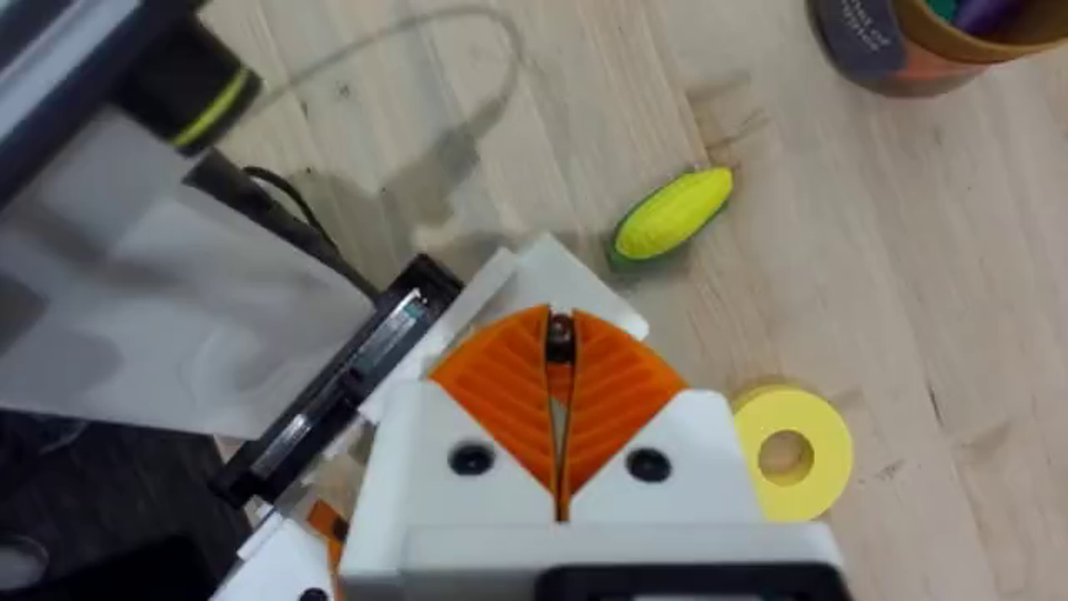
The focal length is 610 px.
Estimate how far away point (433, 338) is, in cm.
19.6
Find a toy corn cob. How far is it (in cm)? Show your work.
Position in the image: (671, 214)
Edges: (608, 258), (731, 175)
Apparent size = sqrt((731 - 608)^2 + (258 - 175)^2) = 148 px
Real size ≈ 8.8 cm
Distance = focal length * real size / apparent size = 610 * 8.8 / 148 = 36.3 cm
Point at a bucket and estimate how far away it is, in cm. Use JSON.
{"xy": [910, 42], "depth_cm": 31.5}
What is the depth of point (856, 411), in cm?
40.3
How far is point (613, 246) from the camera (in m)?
0.36
